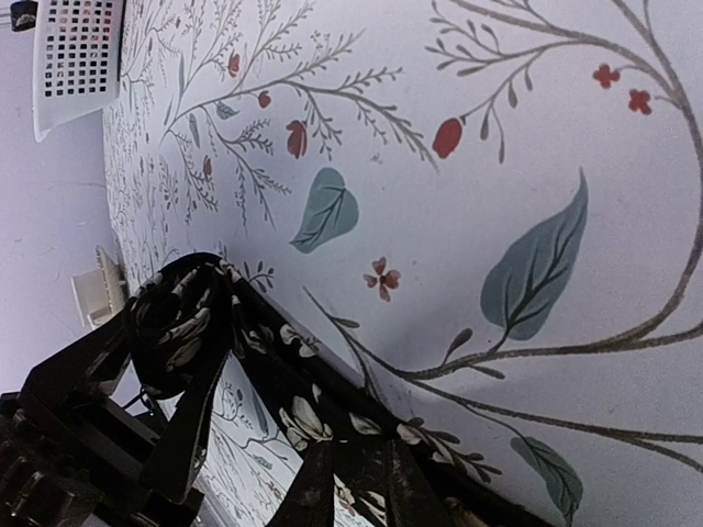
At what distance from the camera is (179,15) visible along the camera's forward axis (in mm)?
172

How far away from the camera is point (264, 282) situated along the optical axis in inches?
5.49

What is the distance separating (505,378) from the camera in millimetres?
70

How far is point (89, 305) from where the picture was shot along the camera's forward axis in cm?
50.2

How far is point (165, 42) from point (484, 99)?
231 millimetres

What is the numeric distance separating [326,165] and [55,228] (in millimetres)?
740

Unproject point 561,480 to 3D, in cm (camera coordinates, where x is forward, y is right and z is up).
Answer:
(6.1, 4.4, -4.7)

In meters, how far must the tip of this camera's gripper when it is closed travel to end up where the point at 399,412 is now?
0.016

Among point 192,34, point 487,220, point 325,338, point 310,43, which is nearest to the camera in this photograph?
point 487,220

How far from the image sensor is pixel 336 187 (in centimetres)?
9.7

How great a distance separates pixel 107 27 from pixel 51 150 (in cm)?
36.9

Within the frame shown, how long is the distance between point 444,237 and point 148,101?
27.3 centimetres

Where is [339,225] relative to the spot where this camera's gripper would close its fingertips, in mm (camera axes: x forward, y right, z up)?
(6, -5, 62)

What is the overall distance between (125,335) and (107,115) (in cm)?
51.9

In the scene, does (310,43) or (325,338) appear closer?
(310,43)

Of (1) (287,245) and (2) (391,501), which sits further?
(1) (287,245)

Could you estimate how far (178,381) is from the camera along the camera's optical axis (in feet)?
0.475

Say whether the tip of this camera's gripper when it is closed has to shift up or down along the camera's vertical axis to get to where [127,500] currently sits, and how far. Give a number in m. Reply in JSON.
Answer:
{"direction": "down", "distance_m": 0.042}

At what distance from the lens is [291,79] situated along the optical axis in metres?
0.103

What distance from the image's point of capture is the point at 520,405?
0.068m

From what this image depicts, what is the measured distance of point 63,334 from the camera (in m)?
0.605

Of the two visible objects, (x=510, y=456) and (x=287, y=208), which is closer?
(x=510, y=456)

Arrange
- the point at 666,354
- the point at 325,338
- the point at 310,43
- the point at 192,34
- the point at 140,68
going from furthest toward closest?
the point at 140,68 → the point at 192,34 → the point at 325,338 → the point at 310,43 → the point at 666,354

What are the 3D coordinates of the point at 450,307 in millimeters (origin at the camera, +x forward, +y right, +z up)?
(78, 21, -10)

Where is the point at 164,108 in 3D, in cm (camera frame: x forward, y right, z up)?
(21.1, -12.4, 10.0)

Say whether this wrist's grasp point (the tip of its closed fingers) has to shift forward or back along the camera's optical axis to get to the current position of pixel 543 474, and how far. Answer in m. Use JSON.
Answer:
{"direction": "back", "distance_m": 0.028}

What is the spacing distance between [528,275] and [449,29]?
5.0cm
